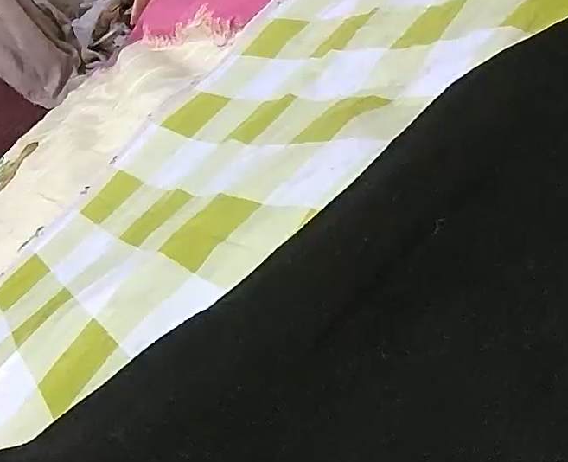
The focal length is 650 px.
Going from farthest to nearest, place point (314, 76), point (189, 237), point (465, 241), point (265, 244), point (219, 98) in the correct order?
point (219, 98) > point (314, 76) > point (189, 237) > point (265, 244) > point (465, 241)

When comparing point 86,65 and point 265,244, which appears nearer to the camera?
point 265,244

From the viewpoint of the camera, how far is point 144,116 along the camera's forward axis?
66.2 cm

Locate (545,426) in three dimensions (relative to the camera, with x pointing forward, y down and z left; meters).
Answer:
(0.149, 0.048, -0.067)

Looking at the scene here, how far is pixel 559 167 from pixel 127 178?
1.413 ft

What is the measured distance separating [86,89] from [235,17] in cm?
40.1

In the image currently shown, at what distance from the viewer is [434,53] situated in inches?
15.44

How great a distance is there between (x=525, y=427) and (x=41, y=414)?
266 millimetres

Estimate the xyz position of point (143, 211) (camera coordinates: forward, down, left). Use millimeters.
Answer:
(497, -17, 108)

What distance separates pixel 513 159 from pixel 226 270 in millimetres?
151

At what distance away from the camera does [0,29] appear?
1.884 m

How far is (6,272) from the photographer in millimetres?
573

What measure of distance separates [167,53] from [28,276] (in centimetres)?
38.1

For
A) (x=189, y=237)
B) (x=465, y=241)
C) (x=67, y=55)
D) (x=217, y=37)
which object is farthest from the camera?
(x=67, y=55)

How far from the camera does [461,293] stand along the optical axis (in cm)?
19.6

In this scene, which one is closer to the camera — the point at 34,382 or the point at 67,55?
the point at 34,382

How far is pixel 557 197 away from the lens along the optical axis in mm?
204

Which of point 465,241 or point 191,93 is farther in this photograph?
point 191,93

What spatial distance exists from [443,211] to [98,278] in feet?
0.916

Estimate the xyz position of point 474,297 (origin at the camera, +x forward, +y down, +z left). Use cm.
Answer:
(19.2, 1.9, -5.8)

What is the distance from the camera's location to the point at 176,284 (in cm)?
34.2

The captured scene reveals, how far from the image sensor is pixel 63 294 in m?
0.447

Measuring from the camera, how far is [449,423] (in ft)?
0.534
